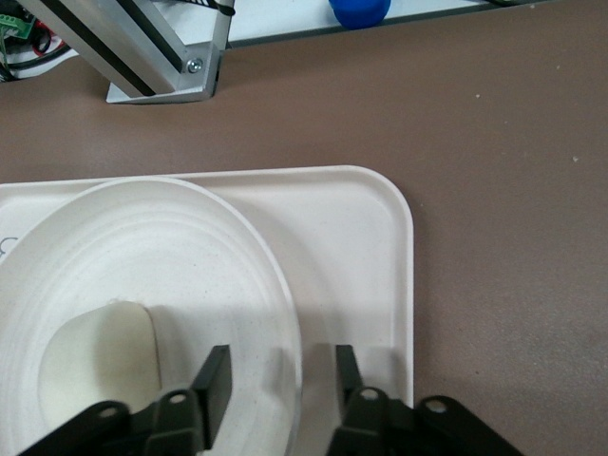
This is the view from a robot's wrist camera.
### Please tell me the depth of pixel x=250, y=338 as seen from the camera.
(A) 183 millimetres
(B) 116 millimetres
(A)

### Estimate the distance between the camera and pixel x=89, y=426.
(A) 100 millimetres
(B) 154 millimetres
(C) 364 millimetres
(D) 237 millimetres
(A)

### What's the depth to pixel x=217, y=272?
(A) 199 millimetres
(B) 95 millimetres
(A)

### Pixel x=426, y=389 or pixel x=430, y=81, farther from camera?
(A) pixel x=430, y=81
(B) pixel x=426, y=389
(A)

### Let me know the depth of pixel x=476, y=404.
(A) 44 millimetres
(B) 83 millimetres
(C) 155 millimetres
(C)

### Looking at this photo, what's the depth of pixel x=464, y=107?
(A) 196 millimetres
(B) 330 millimetres
(A)

### how far is it pixel x=430, y=81 to pixel x=89, y=426
(A) 216 millimetres
(B) 71 millimetres
(C) 124 millimetres
(D) 377 millimetres
(A)

### If I drew a straight line from pixel x=426, y=389 to pixel x=250, y=338, how long would it be?
(A) 125 millimetres
(B) 58 millimetres
(C) 85 millimetres
(C)

